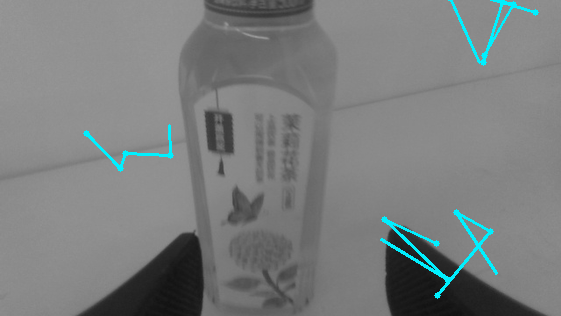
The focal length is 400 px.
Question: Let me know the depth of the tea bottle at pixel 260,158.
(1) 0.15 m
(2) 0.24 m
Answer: 1

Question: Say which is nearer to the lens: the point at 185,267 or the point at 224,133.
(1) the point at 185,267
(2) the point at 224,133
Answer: 1

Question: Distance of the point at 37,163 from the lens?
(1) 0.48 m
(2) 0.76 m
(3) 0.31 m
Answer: 3

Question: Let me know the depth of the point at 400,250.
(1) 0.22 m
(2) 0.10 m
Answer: 2

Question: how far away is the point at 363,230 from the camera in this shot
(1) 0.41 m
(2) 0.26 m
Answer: 2

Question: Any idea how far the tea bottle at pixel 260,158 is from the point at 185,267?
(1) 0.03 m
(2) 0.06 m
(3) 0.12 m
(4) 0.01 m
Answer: 2

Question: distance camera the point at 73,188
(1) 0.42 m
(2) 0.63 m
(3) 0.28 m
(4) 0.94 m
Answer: 3

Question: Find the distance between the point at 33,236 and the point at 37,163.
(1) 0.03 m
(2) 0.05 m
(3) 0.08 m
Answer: 3

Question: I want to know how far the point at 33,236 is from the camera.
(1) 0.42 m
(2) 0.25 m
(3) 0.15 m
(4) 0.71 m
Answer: 2

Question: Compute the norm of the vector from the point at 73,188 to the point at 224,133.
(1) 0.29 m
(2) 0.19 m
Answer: 2

